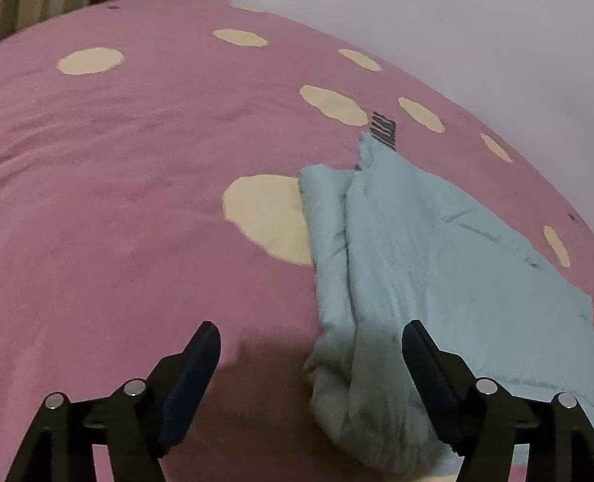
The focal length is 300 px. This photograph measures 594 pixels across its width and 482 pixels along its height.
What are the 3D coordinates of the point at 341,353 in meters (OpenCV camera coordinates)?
(0.021, 0.055, 0.141)

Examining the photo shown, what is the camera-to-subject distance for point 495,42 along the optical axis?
1.800ft

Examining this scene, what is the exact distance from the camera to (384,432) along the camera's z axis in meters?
0.12

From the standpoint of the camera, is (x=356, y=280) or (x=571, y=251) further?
(x=571, y=251)

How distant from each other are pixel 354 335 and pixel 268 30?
2.130 ft

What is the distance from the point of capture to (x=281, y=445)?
0.393ft

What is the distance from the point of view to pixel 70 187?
0.538ft

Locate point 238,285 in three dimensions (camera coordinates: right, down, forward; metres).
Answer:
(-0.033, 0.025, 0.168)

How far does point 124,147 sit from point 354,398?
0.23 m

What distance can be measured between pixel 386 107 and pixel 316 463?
19.50 inches

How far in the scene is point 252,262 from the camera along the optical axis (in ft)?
0.59

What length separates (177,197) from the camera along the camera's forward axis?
193 millimetres

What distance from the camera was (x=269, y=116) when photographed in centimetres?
30.2

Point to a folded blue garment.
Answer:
(436, 266)

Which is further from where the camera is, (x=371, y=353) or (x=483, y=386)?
(x=371, y=353)

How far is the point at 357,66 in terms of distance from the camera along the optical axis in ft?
1.84

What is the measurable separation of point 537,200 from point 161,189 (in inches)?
29.12

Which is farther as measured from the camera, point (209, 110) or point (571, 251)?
point (571, 251)
